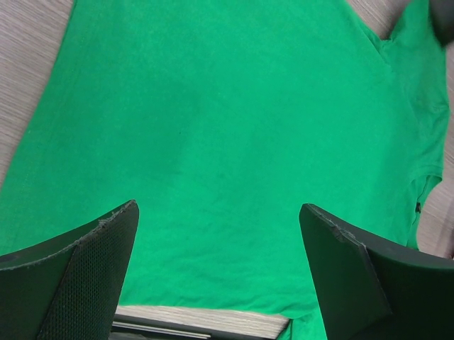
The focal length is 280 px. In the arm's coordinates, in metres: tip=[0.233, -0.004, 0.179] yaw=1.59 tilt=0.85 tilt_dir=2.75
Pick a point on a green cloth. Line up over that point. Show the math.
Green cloth: at (225, 115)
Where the gripper would land: (159, 172)
Gap right in the picture ≈ 0.077 m
Gap up in the picture ≈ 0.063 m
Picture right, in the arm's axes = (cos(yaw), sin(yaw)) = (cos(1.59), sin(1.59)) = (-0.019, 1.000)
Picture up, in the arm's axes = (-sin(yaw), cos(yaw)) = (-1.000, -0.019)
Move = gap right × picture right + gap up × picture up = 0.077 × (-0.019, 1.000) + 0.063 × (-1.000, -0.019) = (-0.064, 0.076) m
Target = tip + move = (0.233, -0.004) + (-0.064, 0.076) = (0.169, 0.072) m
Length of the move = √((-0.064)² + 0.076²) = 0.099 m
Lined up before the move (within 0.02 m)? 0.099 ≥ 0.02, so no
